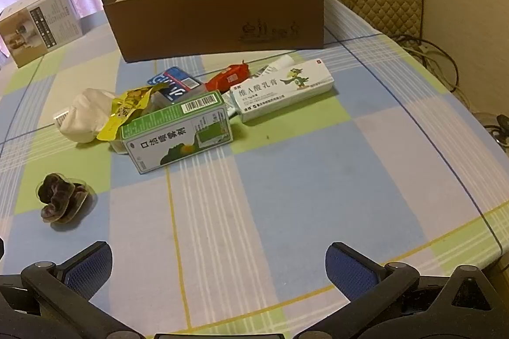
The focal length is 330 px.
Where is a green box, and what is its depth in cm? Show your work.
Position in the image: (179, 131)
Endpoints: (127, 150), (226, 114)
Apparent size = √((226 − 127)² + (150 − 114)²) = 105 px
True size ≈ 11.3 cm
Distance from the camera = focal length × true size ÷ apparent size = 330 × 11.3 ÷ 105 = 35.5 cm
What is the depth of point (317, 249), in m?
0.272
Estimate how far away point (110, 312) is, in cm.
26.9
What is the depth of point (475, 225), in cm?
24.2
